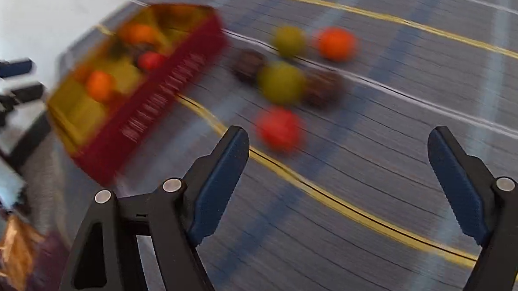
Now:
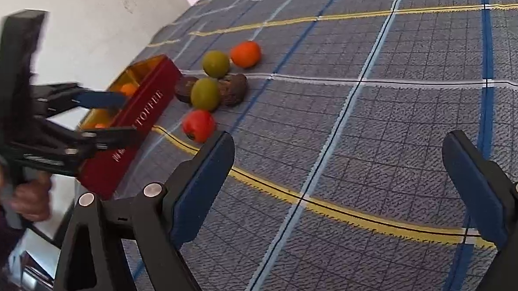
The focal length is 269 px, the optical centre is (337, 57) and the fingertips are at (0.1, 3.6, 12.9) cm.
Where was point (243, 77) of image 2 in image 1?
[337, 74]
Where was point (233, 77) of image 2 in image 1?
[322, 70]
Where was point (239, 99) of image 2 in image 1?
[324, 101]
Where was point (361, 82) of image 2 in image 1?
[484, 124]
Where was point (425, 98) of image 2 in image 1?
out of view
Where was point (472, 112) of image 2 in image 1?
out of view
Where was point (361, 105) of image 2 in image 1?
[487, 150]
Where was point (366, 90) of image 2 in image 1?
[492, 136]
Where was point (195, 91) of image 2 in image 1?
[272, 78]
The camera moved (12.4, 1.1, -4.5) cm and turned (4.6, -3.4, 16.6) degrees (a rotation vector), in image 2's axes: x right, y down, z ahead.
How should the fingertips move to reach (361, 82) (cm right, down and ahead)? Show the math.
Same point in image 1: (484, 124)
Lens distortion: too large to triangulate
Estimated depth ≈ 22.7 cm
Right of the camera = (x - centre x) × depth / focal length = (361 - 337) × 22.7 / 269 = 2.0 cm
Down from the camera = (y - centre y) × depth / focal length = (82 - 57) × 22.7 / 269 = 2.1 cm
From the fingertips = (right, down, depth) - fingertips = (2.0, 2.1, 22.7) - (0.1, 3.6, 12.9) = (1.9, -1.5, 9.8) cm
If I closed now, would that point be between the fingertips? no
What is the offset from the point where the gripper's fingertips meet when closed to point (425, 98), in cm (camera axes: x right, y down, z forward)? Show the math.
Same point in image 1: out of view, so can't triangulate
Estimated depth ≈ 18.7 cm
Right of the camera ≈ 6.4 cm
Down from the camera ≈ 3.0 cm
From the fingertips = (right, down, depth) - fingertips = (6.4, 3.0, 18.7) - (0.1, 3.6, 12.9) = (6.3, -0.6, 5.8) cm
If I closed now, would that point be between the fingertips? no
